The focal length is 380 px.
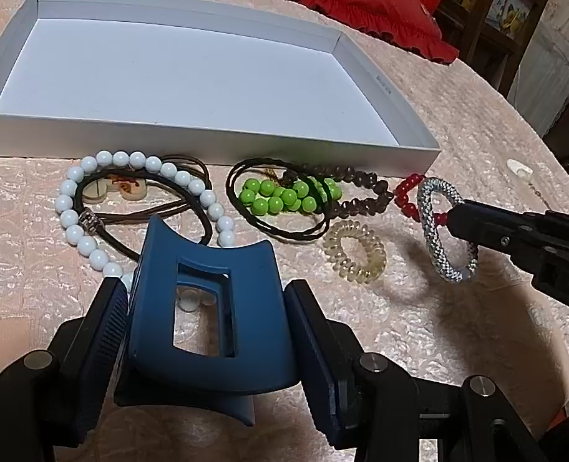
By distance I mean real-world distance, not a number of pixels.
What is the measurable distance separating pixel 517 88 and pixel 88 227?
5.480 feet

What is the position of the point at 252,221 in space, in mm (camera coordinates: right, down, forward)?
(-18, -5, 215)

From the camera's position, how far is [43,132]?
170 mm

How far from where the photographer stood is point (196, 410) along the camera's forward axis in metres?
0.142

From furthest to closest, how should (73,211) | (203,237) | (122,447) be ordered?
(203,237)
(73,211)
(122,447)

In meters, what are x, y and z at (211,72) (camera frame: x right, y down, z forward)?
(-0.058, -0.132, 0.297)

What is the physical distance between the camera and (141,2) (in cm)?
30.4

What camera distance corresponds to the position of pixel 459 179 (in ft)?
1.132

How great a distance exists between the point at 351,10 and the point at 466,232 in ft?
1.588

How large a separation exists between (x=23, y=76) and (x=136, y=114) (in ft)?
0.322

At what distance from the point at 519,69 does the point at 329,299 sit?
1.549m

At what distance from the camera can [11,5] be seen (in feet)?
0.875

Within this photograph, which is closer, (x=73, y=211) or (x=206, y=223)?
(x=73, y=211)

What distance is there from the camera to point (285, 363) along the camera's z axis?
101 mm

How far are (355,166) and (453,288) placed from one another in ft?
0.368

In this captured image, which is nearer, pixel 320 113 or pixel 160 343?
pixel 160 343

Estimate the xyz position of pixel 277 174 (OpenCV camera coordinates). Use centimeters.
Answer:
(-0.4, -3.6, 25.0)

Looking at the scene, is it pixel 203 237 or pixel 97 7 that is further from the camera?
pixel 97 7

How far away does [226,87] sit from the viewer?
29.1 centimetres

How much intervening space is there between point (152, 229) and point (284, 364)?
6.3cm

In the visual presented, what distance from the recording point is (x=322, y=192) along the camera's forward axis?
0.234 metres

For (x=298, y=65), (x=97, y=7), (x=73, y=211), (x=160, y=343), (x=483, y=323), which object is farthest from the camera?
(x=298, y=65)

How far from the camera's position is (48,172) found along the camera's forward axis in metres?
0.180
